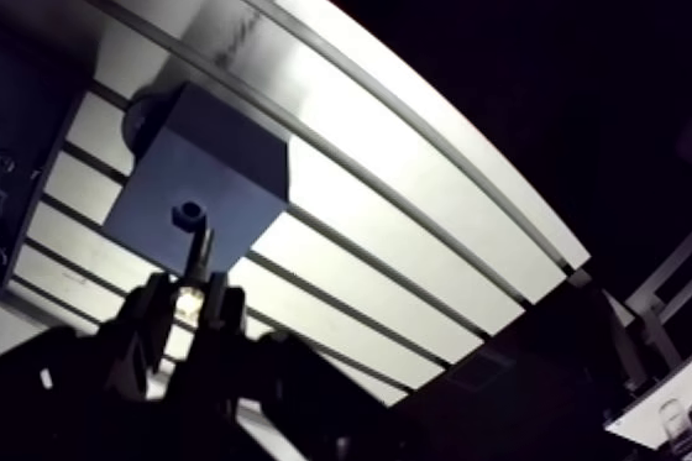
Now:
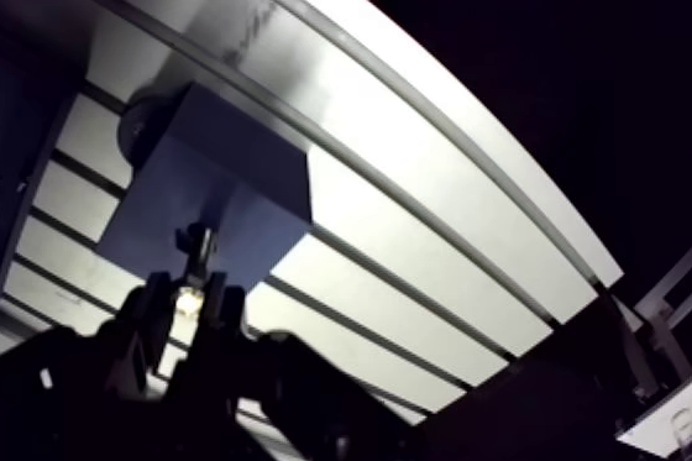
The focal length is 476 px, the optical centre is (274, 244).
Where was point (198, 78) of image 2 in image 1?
[192, 78]
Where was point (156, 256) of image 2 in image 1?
[155, 234]
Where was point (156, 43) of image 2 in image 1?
[156, 48]
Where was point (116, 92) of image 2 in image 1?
[121, 90]
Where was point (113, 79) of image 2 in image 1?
[118, 79]
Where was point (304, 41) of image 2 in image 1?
[284, 45]
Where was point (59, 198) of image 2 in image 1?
[68, 184]
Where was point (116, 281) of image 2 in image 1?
[119, 260]
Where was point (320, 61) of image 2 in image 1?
[299, 62]
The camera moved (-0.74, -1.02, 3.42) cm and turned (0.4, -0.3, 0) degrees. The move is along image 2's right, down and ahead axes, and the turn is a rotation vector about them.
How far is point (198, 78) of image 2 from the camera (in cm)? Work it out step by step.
In image 1: (192, 78)
Lens distortion: too large to triangulate
Depth ≈ 23.3 cm
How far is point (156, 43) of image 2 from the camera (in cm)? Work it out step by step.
In image 1: (156, 48)
Lens distortion: too large to triangulate
Depth ≈ 22.1 cm
